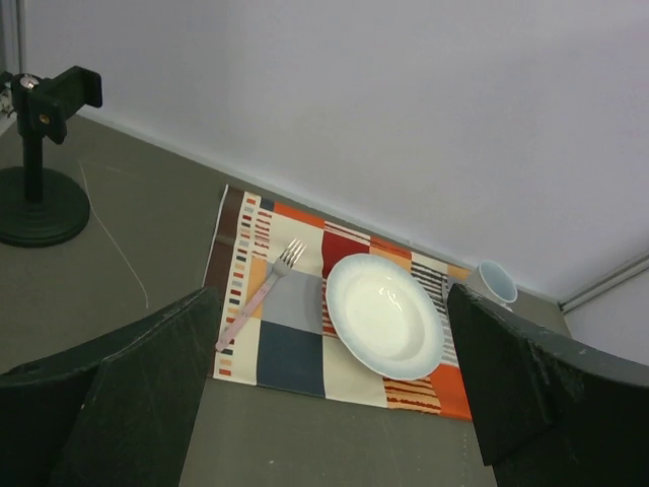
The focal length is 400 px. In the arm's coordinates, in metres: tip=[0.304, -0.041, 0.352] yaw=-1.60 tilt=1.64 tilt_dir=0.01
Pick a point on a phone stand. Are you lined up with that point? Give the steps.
Phone stand: at (41, 211)
Where the gripper would land if lowered straight down: below the image
Error right in the image ≈ -0.212 m
Error up in the image ≈ 0.245 m
Image right, in the arm's axes = (cos(yaw), sin(yaw)) = (cos(-1.60), sin(-1.60)) = (-0.029, -1.000)
Image up, in the arm's axes = (-sin(yaw), cos(yaw)) = (1.000, -0.029)
Move = error right · image right + error up · image up = -0.212 · (-0.029, -1.000) + 0.245 · (1.000, -0.029) = (0.251, 0.205) m
Goal = tip + move = (0.304, -0.041) + (0.251, 0.205) = (0.555, 0.164) m
Distance to move = √(0.251² + 0.205²) = 0.324 m
Lined up (within 0.02 m)? 0.324 ≥ 0.02, so no
